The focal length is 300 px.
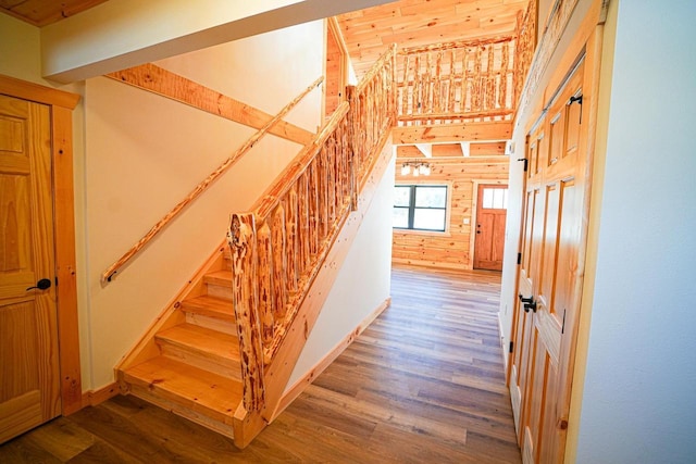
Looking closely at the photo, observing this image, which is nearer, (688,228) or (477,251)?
(688,228)

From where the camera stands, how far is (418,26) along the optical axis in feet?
17.0

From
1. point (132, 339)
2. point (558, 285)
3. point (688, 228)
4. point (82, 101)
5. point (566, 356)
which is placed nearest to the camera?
point (688, 228)

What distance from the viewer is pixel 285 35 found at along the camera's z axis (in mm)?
3758

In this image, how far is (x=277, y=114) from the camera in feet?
11.7

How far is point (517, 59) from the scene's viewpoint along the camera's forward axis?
132 inches

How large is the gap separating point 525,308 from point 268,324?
5.15 ft

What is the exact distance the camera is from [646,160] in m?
0.80

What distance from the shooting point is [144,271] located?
7.68 ft

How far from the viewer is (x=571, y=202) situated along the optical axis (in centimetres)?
111

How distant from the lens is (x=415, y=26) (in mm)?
5199

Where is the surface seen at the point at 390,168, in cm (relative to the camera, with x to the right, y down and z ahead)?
(60, -87, 414)

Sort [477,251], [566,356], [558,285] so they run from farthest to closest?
[477,251]
[558,285]
[566,356]

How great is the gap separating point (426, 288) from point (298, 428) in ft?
13.3

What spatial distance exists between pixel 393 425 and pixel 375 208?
7.47ft

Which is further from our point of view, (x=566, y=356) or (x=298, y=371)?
(x=298, y=371)

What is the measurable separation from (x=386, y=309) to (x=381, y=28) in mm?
4908

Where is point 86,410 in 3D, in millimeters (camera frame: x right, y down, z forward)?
(-1787, 1219, 2039)

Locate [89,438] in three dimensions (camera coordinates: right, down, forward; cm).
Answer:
(-157, 125, 181)

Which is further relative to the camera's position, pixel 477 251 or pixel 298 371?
pixel 477 251

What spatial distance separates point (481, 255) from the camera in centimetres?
747

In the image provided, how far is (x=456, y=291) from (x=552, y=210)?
4.29 meters

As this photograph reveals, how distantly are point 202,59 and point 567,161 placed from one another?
2954 mm
